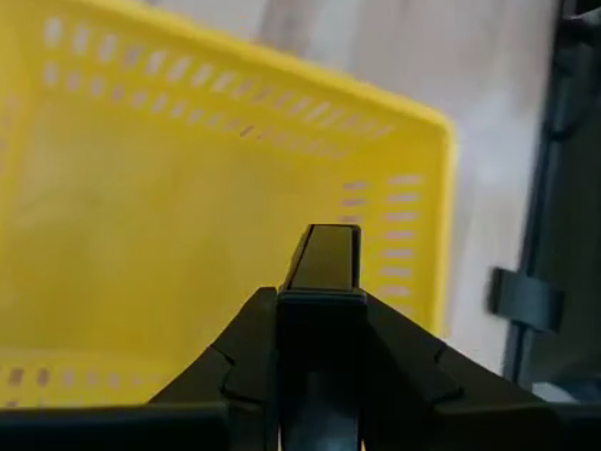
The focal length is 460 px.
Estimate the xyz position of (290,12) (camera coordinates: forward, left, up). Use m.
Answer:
(0.212, 0.005, 0.098)

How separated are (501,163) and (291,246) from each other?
15.4cm

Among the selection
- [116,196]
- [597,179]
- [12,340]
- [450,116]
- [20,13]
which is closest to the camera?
[20,13]

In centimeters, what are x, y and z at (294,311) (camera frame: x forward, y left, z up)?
(8.7, 0.1, -1.6)

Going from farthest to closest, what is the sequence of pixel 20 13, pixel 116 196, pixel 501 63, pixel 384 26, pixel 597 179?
pixel 597 179 > pixel 501 63 > pixel 384 26 > pixel 116 196 > pixel 20 13

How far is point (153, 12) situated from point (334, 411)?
4.30 inches

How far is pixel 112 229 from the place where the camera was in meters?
0.164

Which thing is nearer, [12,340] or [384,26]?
[12,340]

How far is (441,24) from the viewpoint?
263 mm

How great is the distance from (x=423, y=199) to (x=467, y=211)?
104 mm

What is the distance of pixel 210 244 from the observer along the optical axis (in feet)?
0.602

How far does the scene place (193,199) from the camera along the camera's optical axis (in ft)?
0.594

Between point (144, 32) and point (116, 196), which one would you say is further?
point (116, 196)

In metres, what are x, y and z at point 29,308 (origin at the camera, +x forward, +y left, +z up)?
(0.150, 0.092, -0.028)

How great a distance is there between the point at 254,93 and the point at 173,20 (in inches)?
1.50

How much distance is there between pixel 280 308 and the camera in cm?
8.7

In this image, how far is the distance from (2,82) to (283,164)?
0.111 meters

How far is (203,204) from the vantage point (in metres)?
0.183

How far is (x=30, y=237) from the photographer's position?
151 mm

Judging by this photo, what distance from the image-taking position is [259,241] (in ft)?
0.637

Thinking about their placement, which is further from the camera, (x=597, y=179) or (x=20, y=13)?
(x=597, y=179)

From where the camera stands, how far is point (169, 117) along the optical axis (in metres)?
0.172

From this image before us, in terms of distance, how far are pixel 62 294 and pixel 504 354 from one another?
0.236 metres
